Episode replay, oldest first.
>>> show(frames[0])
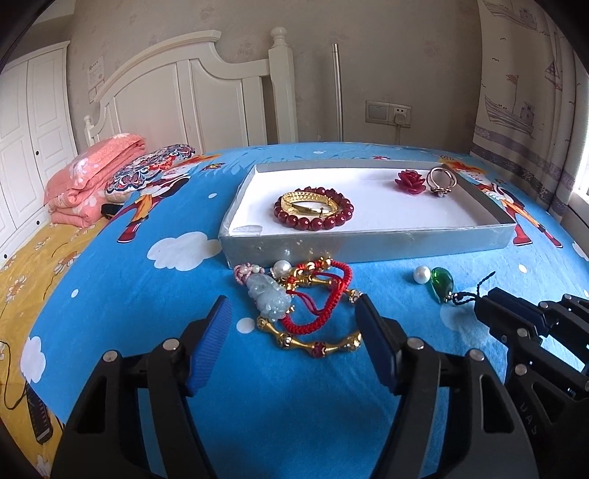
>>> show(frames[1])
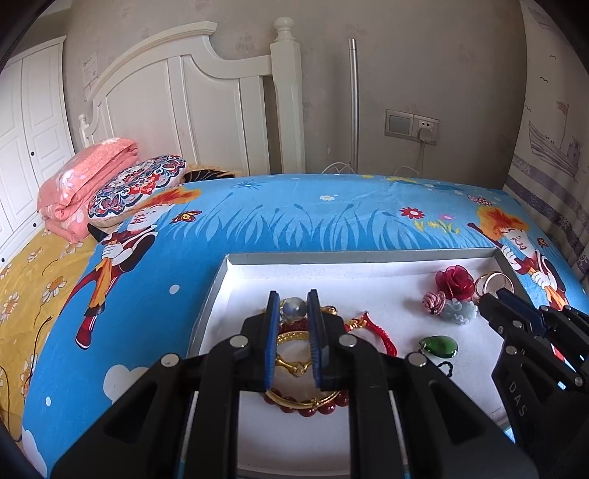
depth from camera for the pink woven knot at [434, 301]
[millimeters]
160mm
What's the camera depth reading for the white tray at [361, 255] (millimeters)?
196mm
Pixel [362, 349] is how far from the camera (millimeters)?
70mm
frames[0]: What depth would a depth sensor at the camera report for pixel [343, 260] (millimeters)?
178mm
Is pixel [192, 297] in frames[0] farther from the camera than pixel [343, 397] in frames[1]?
yes
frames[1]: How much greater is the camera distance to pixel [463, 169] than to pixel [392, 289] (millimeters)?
402mm
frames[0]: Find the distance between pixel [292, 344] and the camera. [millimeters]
123mm
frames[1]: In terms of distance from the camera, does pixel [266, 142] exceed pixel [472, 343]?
yes
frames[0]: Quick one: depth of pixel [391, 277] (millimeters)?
164mm
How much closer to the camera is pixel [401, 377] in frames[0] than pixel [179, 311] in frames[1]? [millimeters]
129mm
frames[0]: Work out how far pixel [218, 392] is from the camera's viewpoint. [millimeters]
104mm
